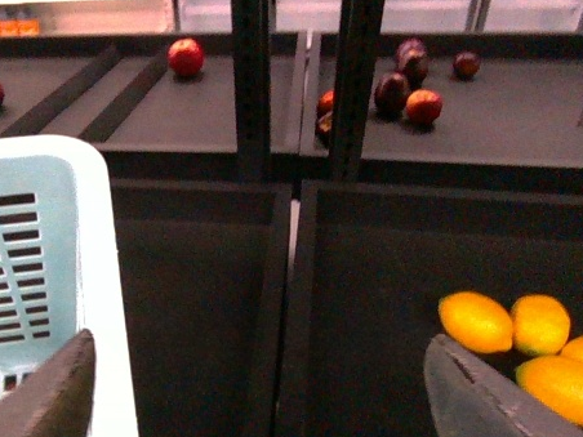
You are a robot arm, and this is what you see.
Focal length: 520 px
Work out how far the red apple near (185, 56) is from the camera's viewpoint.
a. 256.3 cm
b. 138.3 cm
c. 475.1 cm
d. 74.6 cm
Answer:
b
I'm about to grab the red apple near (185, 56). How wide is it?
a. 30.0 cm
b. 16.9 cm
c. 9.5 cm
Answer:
c
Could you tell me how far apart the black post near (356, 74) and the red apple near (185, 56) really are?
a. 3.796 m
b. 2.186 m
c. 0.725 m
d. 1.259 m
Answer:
c
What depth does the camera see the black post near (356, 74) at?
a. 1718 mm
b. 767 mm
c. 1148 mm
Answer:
b
